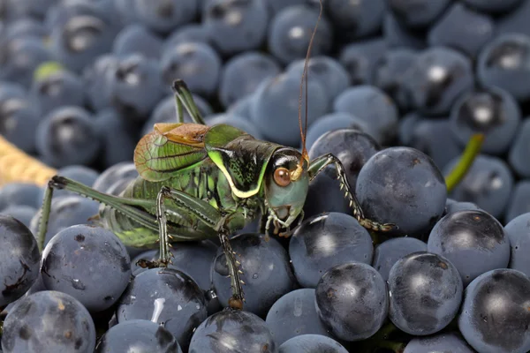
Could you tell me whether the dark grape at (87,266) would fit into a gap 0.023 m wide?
Yes.
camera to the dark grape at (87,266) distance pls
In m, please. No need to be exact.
Roughly 0.14 m.
